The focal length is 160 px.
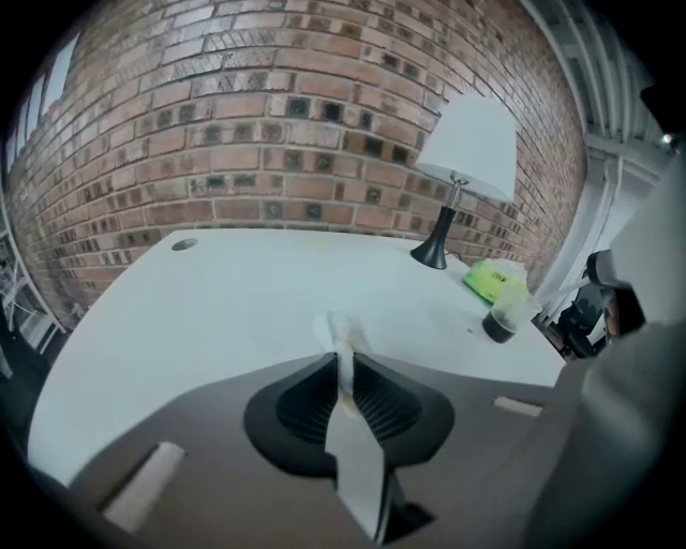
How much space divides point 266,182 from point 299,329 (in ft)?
1.101

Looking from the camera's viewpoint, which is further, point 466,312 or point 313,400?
point 466,312

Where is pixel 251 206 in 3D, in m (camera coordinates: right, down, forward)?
(-0.219, -0.160, 0.341)

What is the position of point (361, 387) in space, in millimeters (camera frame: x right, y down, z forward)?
(12, 73, 90)

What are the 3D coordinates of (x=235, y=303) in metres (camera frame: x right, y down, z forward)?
(-0.129, 0.037, 0.172)

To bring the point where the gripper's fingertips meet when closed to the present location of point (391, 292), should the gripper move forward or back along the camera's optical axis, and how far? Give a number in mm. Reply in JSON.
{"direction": "forward", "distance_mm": 132}

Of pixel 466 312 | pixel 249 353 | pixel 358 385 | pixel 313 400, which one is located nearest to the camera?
pixel 313 400

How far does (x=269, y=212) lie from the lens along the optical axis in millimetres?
361

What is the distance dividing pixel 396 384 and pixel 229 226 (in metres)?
0.455

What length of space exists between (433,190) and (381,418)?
0.546m

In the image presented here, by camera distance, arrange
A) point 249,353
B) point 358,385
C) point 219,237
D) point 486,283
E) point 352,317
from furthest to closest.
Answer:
point 219,237
point 486,283
point 352,317
point 249,353
point 358,385

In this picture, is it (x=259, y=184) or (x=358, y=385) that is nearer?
(x=358, y=385)

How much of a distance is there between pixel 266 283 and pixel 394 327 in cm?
17.9

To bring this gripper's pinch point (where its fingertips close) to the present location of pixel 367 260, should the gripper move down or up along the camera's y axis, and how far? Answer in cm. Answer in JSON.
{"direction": "up", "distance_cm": 7.9}

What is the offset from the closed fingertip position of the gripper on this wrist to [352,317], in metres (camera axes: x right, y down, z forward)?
(0.003, 0.000, 0.078)

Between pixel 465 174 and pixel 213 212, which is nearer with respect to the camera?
pixel 465 174

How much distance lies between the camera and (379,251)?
36.4 cm

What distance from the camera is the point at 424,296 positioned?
24.5 cm

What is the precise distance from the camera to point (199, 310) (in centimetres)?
15.1

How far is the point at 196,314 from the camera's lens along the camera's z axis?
0.477 ft

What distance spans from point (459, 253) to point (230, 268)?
0.775 meters

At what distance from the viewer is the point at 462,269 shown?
36.5cm

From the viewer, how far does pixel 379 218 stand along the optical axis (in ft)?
1.441

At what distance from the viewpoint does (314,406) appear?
0.074 m

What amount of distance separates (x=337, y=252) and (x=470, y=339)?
0.270 m

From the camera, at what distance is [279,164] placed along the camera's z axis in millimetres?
306

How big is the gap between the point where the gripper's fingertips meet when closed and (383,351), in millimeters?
63
